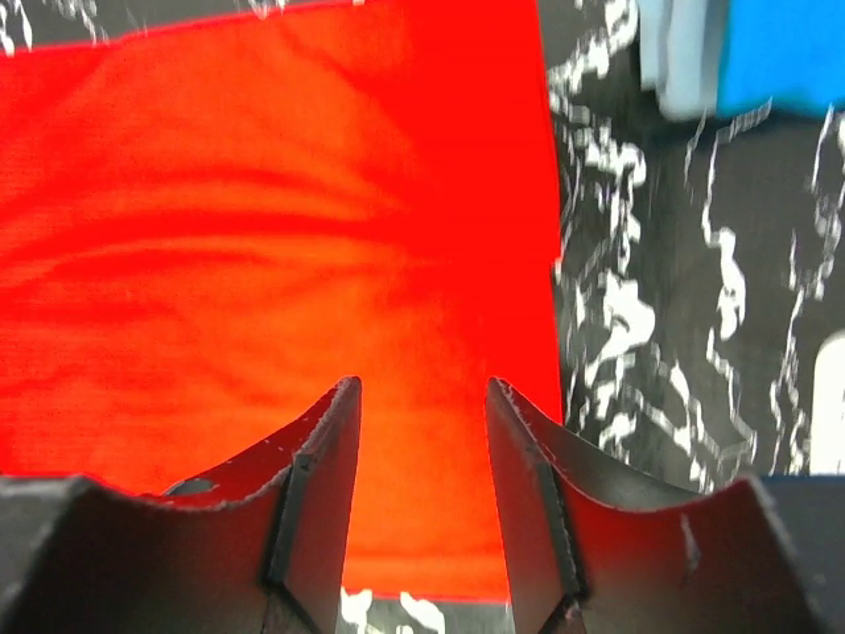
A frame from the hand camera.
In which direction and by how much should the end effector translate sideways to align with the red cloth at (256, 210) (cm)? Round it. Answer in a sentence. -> That's 9 cm to the left.
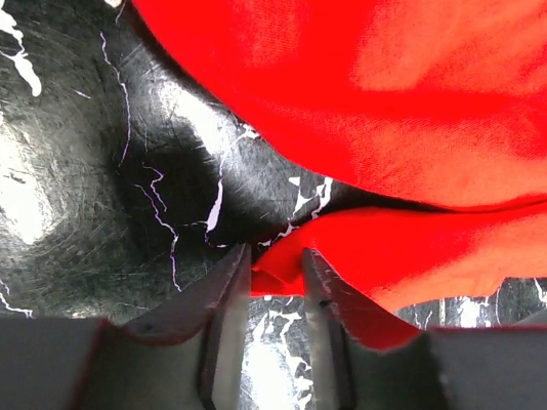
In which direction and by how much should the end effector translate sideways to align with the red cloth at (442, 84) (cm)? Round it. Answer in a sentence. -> That's 6 cm to the right.
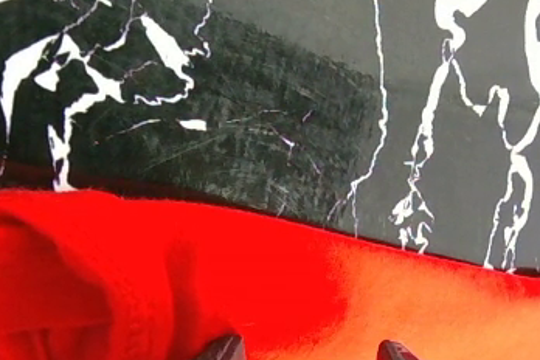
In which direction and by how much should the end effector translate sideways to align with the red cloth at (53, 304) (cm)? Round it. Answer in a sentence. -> That's 5 cm to the left.
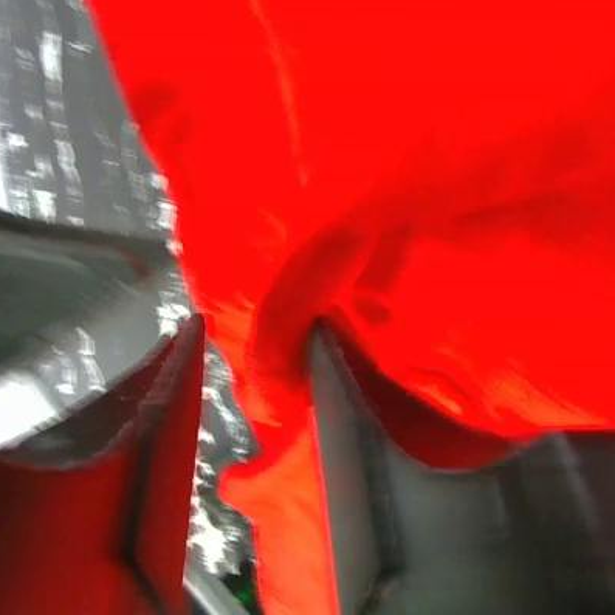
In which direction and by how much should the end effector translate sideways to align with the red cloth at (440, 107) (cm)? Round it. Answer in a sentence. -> That's 5 cm to the right.
